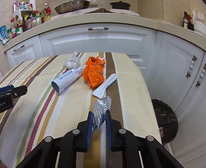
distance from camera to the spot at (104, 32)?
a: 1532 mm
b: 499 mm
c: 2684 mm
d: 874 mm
b
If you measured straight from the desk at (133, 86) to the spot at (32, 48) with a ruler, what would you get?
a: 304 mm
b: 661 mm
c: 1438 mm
b
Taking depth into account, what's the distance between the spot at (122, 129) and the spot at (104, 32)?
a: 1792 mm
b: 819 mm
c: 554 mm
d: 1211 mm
c
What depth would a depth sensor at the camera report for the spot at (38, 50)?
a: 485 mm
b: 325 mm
a
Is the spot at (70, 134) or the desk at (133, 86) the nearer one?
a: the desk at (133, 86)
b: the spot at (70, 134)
b
